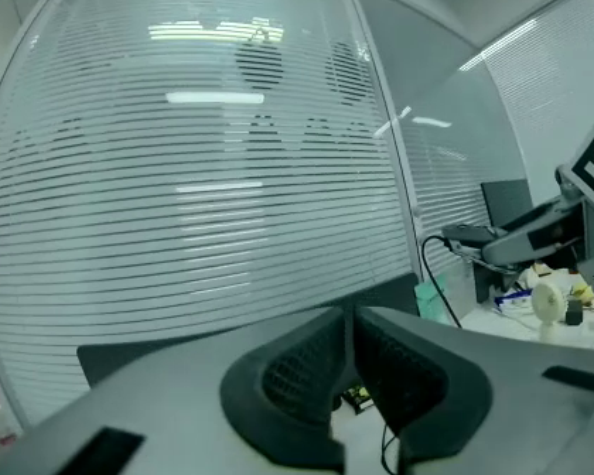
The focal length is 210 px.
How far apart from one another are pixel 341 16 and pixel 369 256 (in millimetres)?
1031

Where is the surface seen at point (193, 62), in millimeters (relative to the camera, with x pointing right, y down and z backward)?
(-321, -466, -477)

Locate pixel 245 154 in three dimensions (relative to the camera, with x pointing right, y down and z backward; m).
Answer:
(-0.131, -0.196, -0.502)

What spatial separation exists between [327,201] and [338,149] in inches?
6.53

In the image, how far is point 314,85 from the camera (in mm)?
567

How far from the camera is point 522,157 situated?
3.006 ft

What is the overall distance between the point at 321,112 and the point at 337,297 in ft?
1.719

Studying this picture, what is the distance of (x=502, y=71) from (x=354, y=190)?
5.826 feet

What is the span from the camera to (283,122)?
0.534m

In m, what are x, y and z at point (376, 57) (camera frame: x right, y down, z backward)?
(0.287, -0.722, -0.631)

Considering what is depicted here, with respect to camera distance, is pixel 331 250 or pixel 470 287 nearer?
pixel 331 250

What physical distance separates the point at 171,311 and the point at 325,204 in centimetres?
42.8

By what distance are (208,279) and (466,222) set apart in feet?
2.918

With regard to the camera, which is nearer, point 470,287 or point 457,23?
point 470,287

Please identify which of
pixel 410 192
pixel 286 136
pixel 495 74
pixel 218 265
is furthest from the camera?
pixel 495 74

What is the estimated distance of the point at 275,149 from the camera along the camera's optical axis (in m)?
0.522

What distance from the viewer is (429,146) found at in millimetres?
663

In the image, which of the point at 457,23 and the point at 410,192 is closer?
the point at 410,192

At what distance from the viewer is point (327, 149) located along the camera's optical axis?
55.9 cm

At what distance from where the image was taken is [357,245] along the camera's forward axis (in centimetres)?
55.5

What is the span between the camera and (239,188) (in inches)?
19.42

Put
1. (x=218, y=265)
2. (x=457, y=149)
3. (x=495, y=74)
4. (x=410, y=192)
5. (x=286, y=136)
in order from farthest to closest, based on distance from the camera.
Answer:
(x=495, y=74)
(x=457, y=149)
(x=410, y=192)
(x=286, y=136)
(x=218, y=265)

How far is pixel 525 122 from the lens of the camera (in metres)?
0.818
